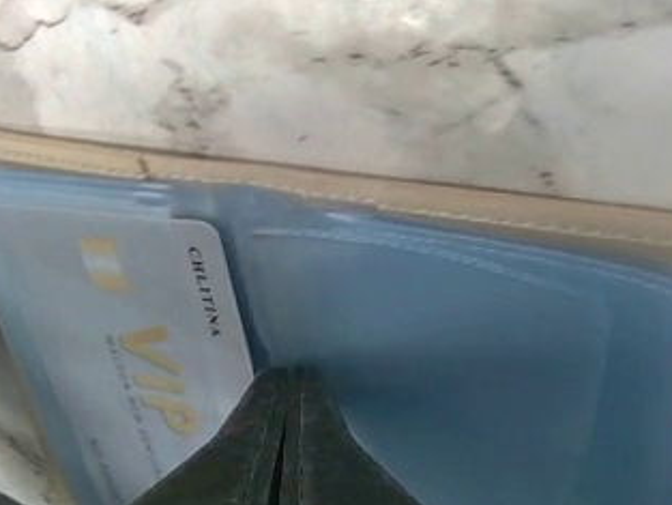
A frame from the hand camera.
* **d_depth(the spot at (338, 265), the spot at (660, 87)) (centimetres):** 3.2
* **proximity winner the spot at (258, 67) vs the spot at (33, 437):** spot at (258, 67)
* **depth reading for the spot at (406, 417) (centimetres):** 14.1
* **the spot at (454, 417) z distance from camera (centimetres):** 13.6
